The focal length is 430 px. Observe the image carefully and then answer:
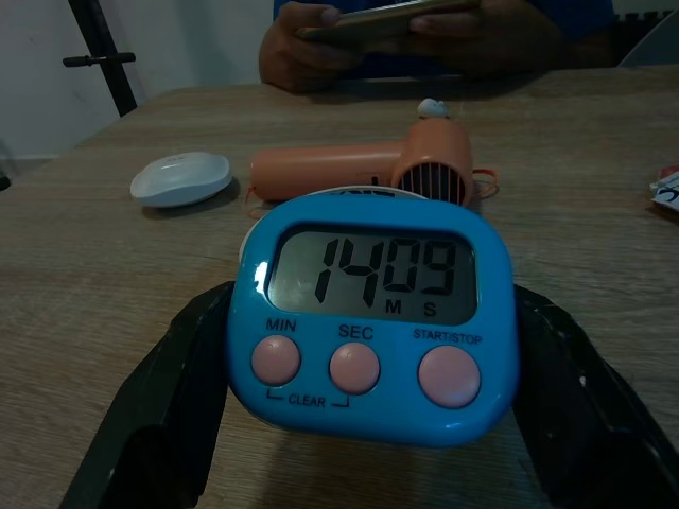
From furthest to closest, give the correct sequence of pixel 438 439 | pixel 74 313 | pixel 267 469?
1. pixel 74 313
2. pixel 267 469
3. pixel 438 439

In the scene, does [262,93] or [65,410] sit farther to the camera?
[262,93]

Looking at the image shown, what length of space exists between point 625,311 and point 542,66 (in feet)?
1.22

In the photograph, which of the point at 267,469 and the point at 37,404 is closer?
the point at 267,469

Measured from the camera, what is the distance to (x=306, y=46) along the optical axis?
415 mm

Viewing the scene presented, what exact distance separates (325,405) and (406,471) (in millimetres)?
62

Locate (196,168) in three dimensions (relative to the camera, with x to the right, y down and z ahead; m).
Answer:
(-0.094, -0.053, 0.278)

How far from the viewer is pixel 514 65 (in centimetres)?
42.3

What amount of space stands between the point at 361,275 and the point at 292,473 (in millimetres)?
74

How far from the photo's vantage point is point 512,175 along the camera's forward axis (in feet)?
0.87

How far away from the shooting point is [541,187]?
249mm

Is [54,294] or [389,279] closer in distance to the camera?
[389,279]

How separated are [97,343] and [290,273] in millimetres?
136

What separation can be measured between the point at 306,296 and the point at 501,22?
0.39m

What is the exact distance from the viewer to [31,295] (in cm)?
21.9

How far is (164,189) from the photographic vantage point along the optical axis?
0.27m

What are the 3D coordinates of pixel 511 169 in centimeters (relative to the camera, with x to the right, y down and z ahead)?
(10.7, -5.2, 27.2)

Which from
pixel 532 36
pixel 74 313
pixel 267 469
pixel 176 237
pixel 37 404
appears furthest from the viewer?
pixel 532 36

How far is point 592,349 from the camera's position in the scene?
7.4cm

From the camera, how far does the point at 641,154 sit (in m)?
0.27

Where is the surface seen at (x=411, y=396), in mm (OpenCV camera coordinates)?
(13, 27, 79)

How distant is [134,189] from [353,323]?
235 millimetres

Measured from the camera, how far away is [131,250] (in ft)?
0.80
